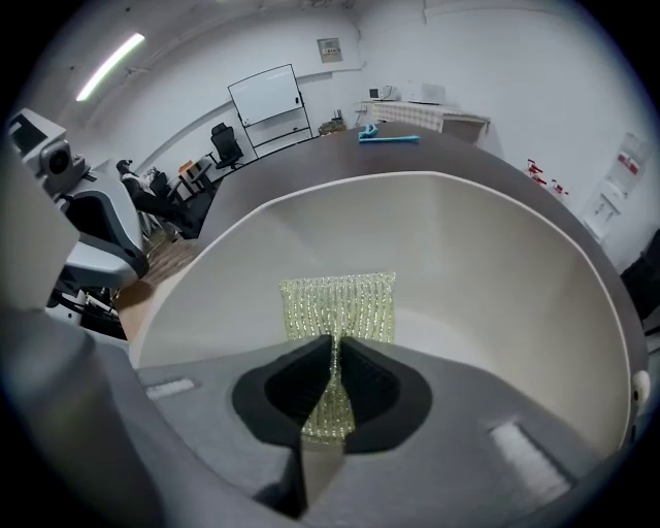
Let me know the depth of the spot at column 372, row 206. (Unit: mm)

114 mm

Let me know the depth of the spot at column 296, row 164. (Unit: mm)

399 mm

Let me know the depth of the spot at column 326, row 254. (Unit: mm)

137 mm

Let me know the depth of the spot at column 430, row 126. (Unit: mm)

1037 mm

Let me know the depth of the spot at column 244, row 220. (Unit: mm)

105 mm

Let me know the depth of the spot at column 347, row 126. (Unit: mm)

3129 mm

